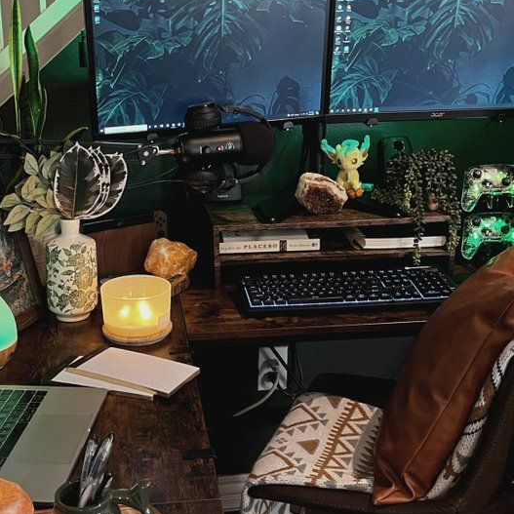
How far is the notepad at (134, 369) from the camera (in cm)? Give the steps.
Edges: (52, 381), (199, 370)
Real span parallel to the image plane ≈ 30.0 cm
Span in pixels = √((199 - 52)² + (381 - 370)²) = 147 px
Focal length ≈ 830 px
Distance from the camera = focal length × real span / span in pixels = 830 × 30.0 / 147 = 169.4 cm
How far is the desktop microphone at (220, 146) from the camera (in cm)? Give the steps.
Edges: (177, 143), (275, 143)
Real span parallel to the image plane ≈ 23.9 cm
Span in pixels = 275 - 177 = 98 px
Distance from the camera = focal length × real span / span in pixels = 830 × 23.9 / 98 = 202.4 cm
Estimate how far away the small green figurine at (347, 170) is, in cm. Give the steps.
Edges: (351, 139), (351, 198)
Real span parallel to the image plane ≈ 17.5 cm
Span in pixels = 198 - 139 = 59 px
Distance from the camera = focal length × real span / span in pixels = 830 × 17.5 / 59 = 246.2 cm
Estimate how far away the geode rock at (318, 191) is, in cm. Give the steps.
Edges: (295, 195), (347, 195)
Real span parallel to the image plane ≈ 14.6 cm
Span in pixels = 347 - 295 = 52 px
Distance from the camera = focal length × real span / span in pixels = 830 × 14.6 / 52 = 233.0 cm
